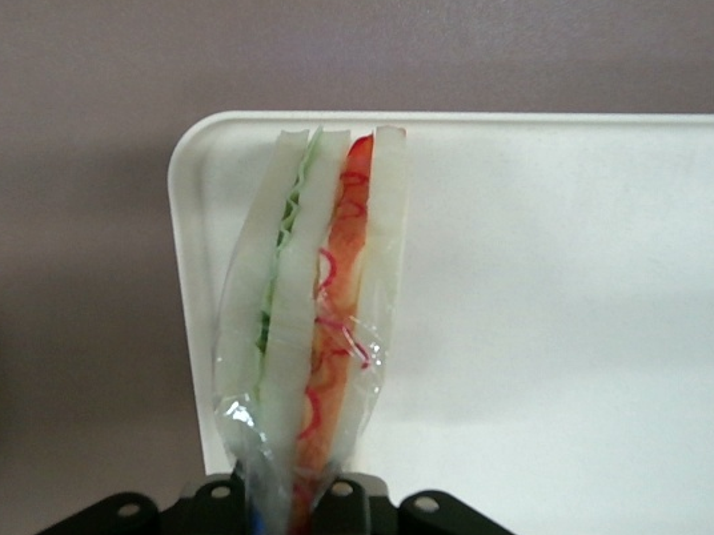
Measured from the camera, pixel (437, 244) is 25.1 cm away.
Relative to the camera, pixel (386, 155) sits at a depth of 17.3 cm.
Pixel (434, 487) is at a depth of 30.0 cm.
Of pixel (693, 201) and pixel (360, 269), the one farther from the camera is pixel (693, 201).
Pixel (341, 250) appears at a camera distance of 15.2 cm.
